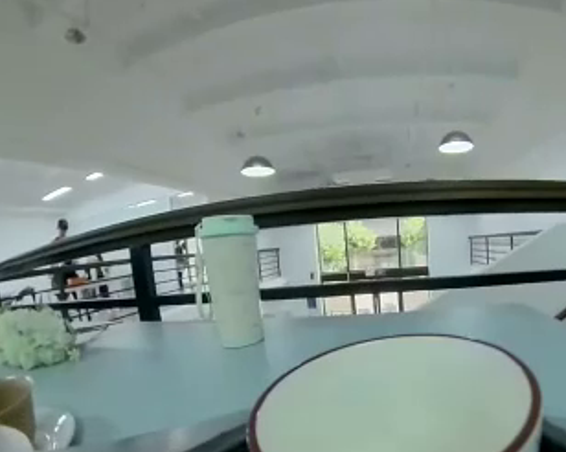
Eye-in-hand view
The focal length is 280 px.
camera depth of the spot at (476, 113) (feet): 13.0
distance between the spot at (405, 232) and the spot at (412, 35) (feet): 15.4
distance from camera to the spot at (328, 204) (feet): 2.1
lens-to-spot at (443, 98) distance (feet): 12.7
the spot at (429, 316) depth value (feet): 1.3
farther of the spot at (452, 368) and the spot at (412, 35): spot at (412, 35)
